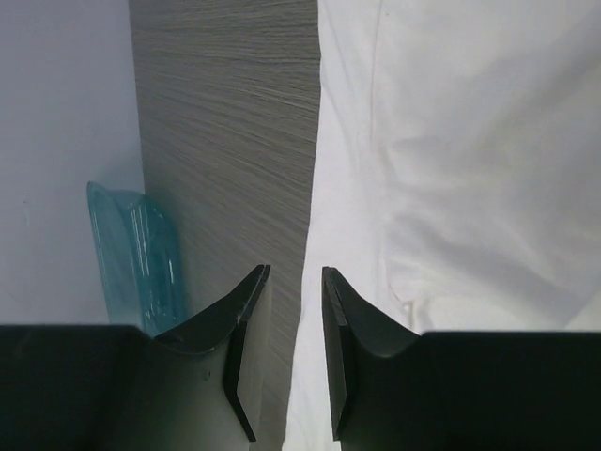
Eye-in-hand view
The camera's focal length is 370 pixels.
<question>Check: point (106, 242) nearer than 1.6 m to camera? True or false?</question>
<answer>True</answer>
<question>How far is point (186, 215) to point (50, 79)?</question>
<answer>29.9 cm</answer>
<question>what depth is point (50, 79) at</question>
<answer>54.2 cm</answer>
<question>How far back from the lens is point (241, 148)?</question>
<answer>36.0 cm</answer>
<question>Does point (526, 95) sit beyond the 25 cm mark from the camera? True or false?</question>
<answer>False</answer>
